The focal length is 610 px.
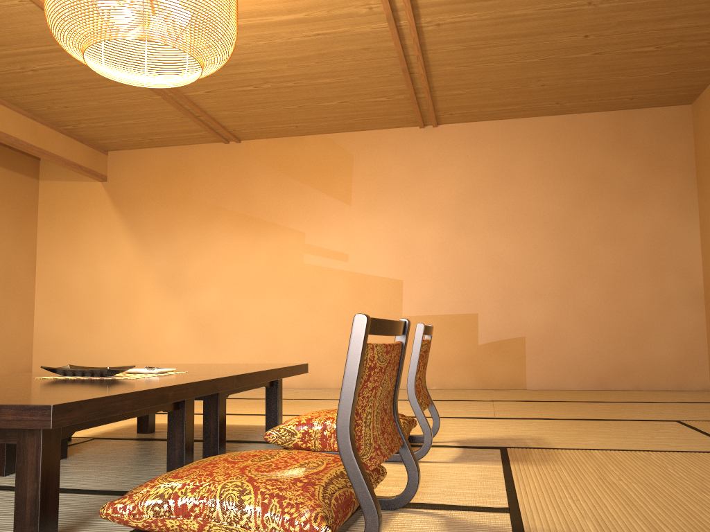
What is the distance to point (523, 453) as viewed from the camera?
8.42 feet

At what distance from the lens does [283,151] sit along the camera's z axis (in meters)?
6.18

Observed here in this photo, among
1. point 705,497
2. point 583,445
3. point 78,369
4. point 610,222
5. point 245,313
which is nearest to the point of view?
point 705,497

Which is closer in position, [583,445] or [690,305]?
[583,445]

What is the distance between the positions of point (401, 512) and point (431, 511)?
3.4 inches

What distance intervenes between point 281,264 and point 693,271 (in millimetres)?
3733

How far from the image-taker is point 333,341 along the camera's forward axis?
5895 mm

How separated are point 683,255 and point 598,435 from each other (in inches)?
120

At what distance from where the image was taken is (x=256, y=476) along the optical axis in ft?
4.90

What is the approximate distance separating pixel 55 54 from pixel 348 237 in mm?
2869

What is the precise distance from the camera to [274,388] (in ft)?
10.2

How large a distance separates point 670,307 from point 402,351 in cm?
439

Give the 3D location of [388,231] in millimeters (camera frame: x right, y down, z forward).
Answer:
(322, -453, 5884)

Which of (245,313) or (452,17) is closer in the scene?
(452,17)

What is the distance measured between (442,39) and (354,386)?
3440 millimetres

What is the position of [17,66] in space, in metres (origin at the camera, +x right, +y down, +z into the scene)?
(-2.48, -1.56, 4.52)

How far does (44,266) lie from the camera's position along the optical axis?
6.61m

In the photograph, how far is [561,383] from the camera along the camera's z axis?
5.44m

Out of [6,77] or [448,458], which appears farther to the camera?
[6,77]

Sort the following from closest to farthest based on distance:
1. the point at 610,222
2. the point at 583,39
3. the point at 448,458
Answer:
the point at 448,458
the point at 583,39
the point at 610,222

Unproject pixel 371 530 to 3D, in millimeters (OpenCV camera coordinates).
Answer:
(36, 538, 1307)

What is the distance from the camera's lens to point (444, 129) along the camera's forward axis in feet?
19.2

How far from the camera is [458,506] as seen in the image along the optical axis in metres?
1.78
